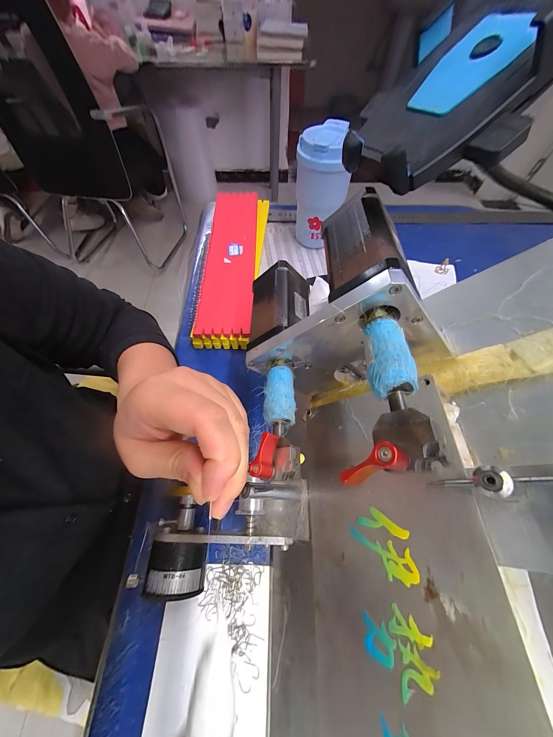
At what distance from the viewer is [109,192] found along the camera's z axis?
1.022 metres

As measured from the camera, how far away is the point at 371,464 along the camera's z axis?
0.310ft

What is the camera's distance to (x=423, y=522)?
129mm

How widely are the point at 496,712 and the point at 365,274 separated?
18.9cm

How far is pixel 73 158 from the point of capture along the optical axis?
3.046 feet

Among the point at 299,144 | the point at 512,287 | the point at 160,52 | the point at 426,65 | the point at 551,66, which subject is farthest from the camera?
the point at 160,52

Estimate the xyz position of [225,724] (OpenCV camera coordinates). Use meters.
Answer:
(-0.017, 0.116, 0.078)

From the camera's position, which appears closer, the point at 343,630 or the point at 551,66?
the point at 551,66

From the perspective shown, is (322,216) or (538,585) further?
(322,216)

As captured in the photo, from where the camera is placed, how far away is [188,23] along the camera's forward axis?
99.5 centimetres

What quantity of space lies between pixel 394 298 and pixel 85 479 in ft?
0.979

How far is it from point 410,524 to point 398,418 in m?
0.071

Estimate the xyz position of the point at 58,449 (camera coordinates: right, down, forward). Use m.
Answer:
(-0.187, 0.069, 0.207)

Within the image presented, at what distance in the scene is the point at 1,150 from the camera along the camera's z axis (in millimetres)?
1038

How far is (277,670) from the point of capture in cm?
19.2

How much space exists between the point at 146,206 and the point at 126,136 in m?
0.295

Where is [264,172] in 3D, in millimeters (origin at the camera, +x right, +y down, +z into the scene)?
(-80, -1271, 1565)

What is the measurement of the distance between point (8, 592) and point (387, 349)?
1.012 ft

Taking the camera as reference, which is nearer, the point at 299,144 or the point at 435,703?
the point at 435,703

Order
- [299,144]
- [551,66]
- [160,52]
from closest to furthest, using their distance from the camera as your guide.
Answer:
[551,66] < [299,144] < [160,52]

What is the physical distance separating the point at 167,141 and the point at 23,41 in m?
0.524

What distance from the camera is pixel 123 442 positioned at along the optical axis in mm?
142

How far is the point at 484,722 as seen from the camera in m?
0.094
